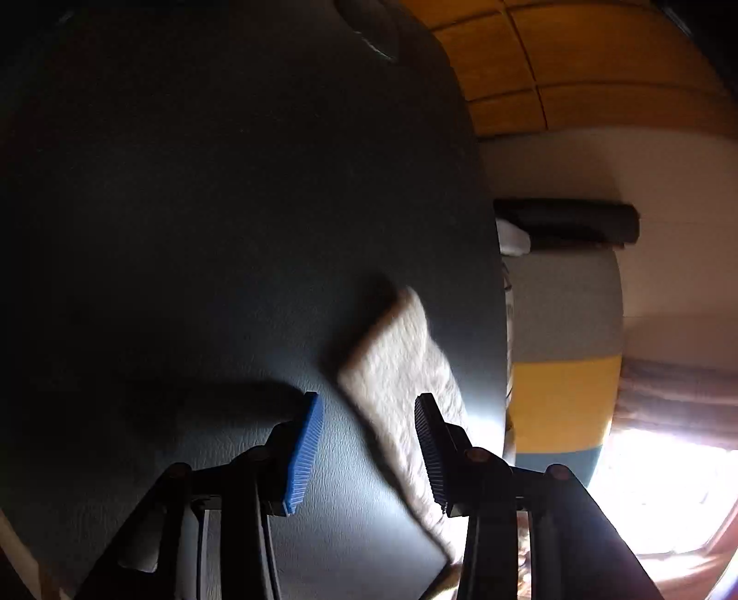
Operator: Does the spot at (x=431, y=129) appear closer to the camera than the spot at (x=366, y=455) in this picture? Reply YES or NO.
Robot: NO
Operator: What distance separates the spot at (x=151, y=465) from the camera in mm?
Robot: 68
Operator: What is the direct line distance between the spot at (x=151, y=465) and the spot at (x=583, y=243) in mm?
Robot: 1100
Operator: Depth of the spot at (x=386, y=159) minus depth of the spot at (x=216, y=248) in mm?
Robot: 83
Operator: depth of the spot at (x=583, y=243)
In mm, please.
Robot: 734
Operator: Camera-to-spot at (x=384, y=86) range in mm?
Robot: 177
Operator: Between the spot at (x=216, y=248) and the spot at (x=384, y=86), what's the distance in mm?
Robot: 205
